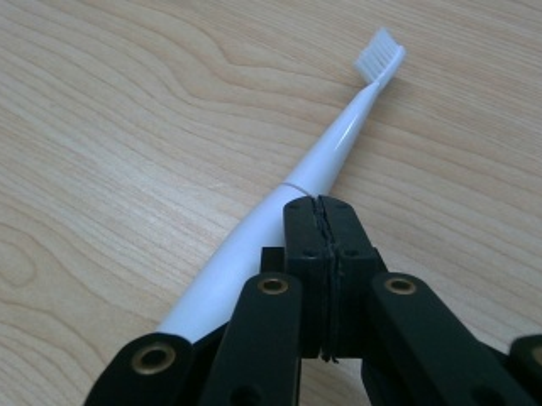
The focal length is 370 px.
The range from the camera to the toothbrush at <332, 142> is 5.1 inches.
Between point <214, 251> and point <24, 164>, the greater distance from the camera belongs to point <24, 164>.
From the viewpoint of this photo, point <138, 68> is 6.8 inches away.
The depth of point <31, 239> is 5.4 inches.
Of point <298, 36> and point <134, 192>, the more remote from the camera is point <298, 36>.
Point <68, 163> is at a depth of 5.9 inches.
